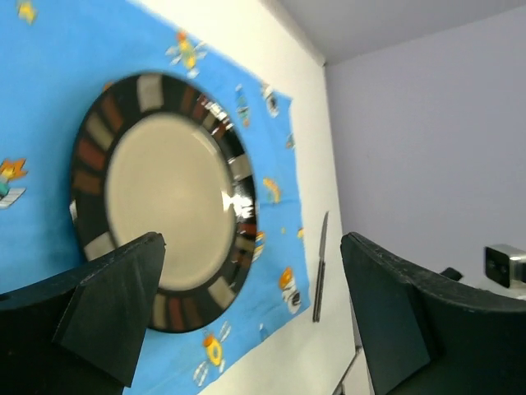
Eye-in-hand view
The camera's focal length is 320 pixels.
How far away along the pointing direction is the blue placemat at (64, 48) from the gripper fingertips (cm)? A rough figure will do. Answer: 14cm
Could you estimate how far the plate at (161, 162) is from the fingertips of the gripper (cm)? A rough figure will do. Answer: 16cm
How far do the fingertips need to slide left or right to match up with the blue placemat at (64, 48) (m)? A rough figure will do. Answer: left 0.13m
